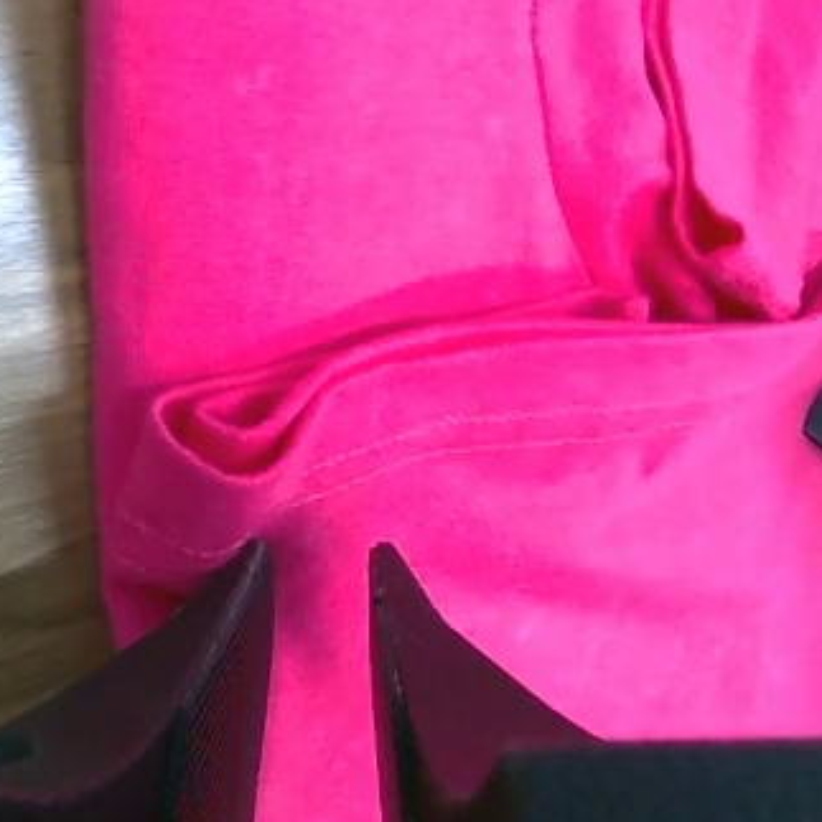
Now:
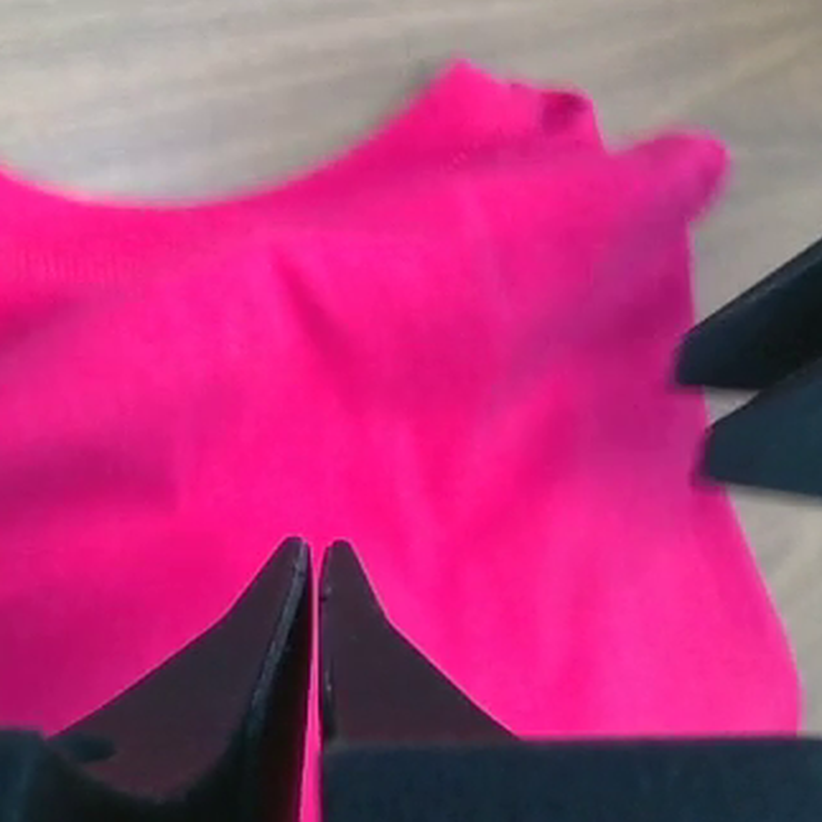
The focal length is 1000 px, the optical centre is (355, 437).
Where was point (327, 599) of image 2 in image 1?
on the gripper
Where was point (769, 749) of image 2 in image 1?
on the gripper
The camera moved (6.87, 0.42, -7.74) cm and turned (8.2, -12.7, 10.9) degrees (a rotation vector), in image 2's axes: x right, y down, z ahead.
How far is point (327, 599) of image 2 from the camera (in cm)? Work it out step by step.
Match in image 1: it moves with the camera, so can't triangulate
Estimated depth ≈ 11.6 cm
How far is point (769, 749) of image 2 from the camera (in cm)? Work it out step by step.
Match in image 1: it moves with the camera, so can't triangulate
Estimated depth ≈ 3.3 cm
